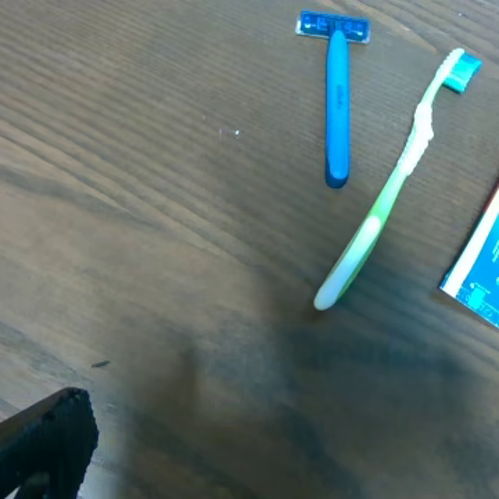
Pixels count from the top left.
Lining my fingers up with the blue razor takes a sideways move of 26 mm right.
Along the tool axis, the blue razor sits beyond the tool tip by 216 mm.
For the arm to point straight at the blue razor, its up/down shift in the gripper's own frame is 74 mm up.
